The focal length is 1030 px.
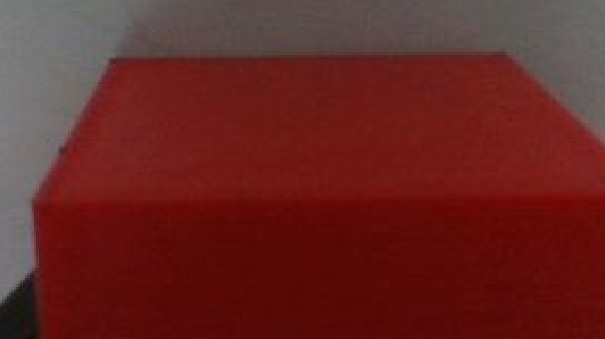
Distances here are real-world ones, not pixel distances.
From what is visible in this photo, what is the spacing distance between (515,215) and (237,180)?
0.02 m

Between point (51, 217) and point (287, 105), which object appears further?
point (287, 105)

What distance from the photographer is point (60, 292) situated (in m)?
0.09

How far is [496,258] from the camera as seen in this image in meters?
0.09

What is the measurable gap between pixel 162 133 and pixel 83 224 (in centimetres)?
1.7

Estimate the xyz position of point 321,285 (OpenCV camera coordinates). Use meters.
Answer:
(0.002, 0.009, 0.086)

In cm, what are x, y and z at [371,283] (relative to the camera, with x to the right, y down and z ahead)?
(0.6, 0.9, 8.6)

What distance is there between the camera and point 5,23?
0.12 m

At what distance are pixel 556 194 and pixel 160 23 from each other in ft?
0.18

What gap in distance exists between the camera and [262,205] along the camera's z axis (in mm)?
83

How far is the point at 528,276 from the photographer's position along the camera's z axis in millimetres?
88

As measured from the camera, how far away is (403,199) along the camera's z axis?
0.08m

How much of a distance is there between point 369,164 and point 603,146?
2.5cm

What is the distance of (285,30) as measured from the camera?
0.13m

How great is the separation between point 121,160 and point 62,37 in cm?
3.7

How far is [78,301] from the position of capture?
3.35 inches

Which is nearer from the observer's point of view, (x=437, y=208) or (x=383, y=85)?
(x=437, y=208)

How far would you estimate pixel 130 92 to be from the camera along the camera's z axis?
111 mm

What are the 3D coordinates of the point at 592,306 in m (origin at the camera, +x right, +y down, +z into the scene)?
(0.024, 0.011, 0.090)

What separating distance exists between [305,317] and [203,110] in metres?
0.03
